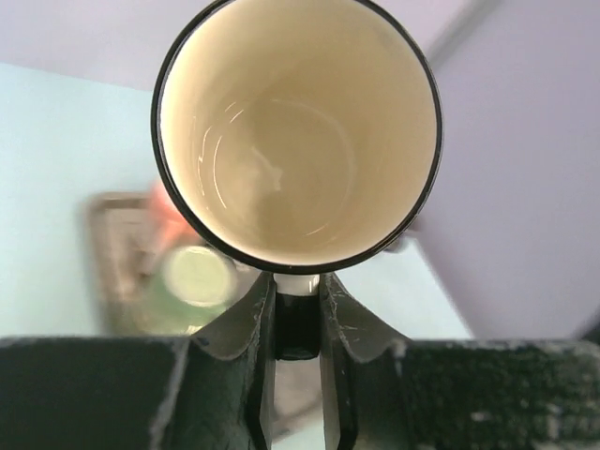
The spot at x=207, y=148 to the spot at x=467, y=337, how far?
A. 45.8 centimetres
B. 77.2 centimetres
B.
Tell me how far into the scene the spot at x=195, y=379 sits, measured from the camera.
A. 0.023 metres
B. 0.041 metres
B.
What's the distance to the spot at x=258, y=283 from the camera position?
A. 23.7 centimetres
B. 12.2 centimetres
B.
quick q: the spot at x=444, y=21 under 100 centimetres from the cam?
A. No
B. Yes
B.
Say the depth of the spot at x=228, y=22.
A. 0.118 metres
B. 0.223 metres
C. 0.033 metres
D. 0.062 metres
A.
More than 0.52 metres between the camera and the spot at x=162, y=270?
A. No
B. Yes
A.
